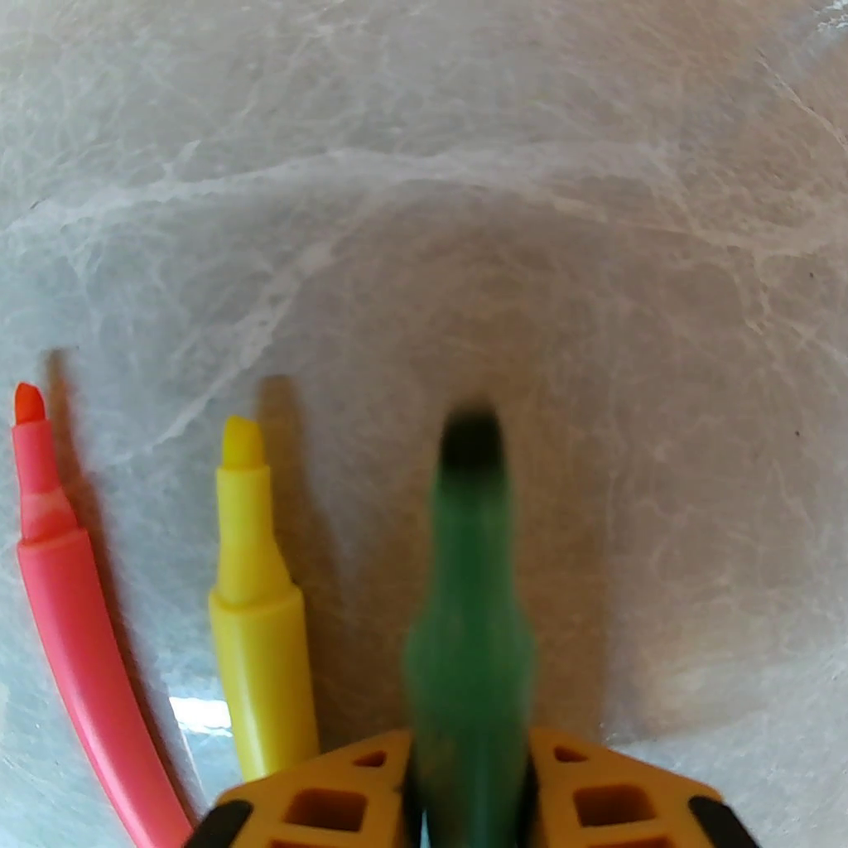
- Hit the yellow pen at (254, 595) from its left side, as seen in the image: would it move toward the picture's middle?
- Yes.
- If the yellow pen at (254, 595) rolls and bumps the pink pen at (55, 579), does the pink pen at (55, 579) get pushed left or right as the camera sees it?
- Left.
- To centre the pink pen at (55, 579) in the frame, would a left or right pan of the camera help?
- Left.
